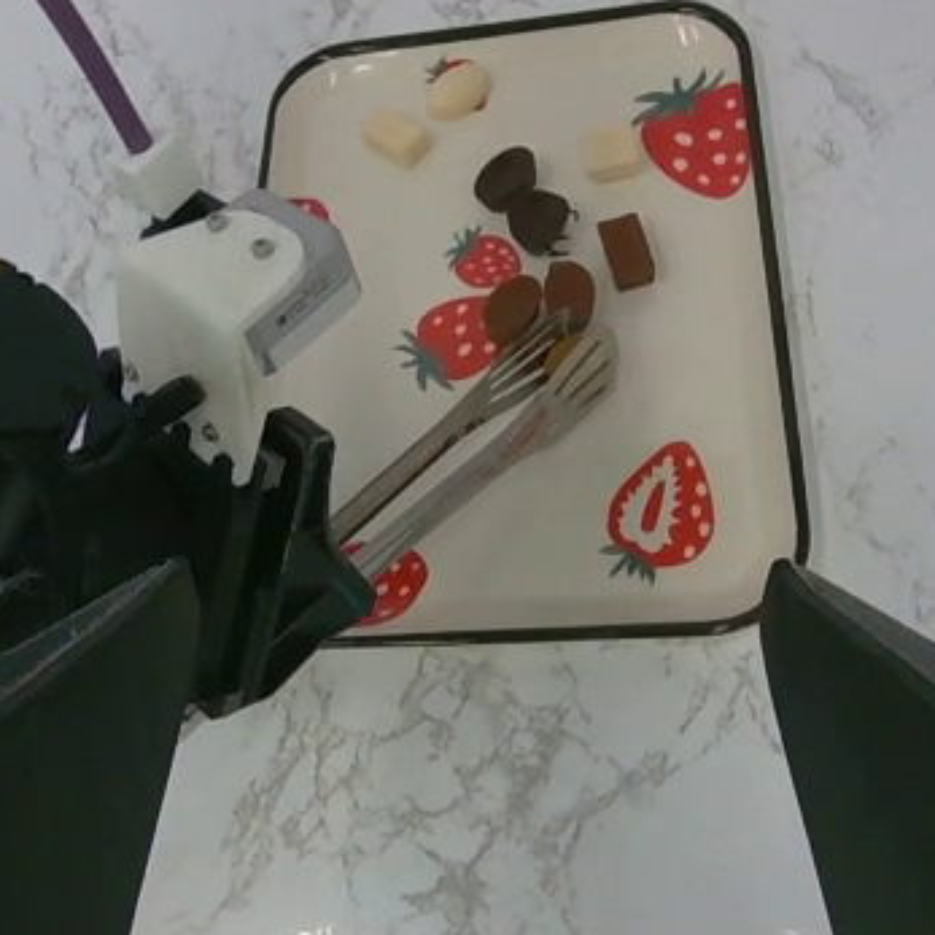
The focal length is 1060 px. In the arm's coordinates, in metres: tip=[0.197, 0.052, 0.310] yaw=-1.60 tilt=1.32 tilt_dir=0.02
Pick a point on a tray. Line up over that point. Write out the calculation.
Tray: pixel (648, 526)
Where the gripper would land: (627, 824)
Gap right in the picture ~ 0.017 m
Gap up in the picture ~ 0.124 m
Picture right, in the arm's axes = (cos(yaw), sin(yaw)) = (cos(-1.60), sin(-1.60)) = (-0.029, -1.000)
Picture up, in the arm's axes = (-sin(yaw), cos(yaw)) = (1.000, -0.029)
Move = gap right * picture right + gap up * picture up = 0.017 * (-0.029, -1.000) + 0.124 * (1.000, -0.029) = (0.124, -0.021) m
Goal = tip + move = (0.197, 0.052) + (0.124, -0.021) = (0.321, 0.031) m
Distance to move = sqrt(0.124**2 + (-0.021)**2) = 0.126 m
Lined up before the move (within 0.02 m)? 0.126 >= 0.02, so no
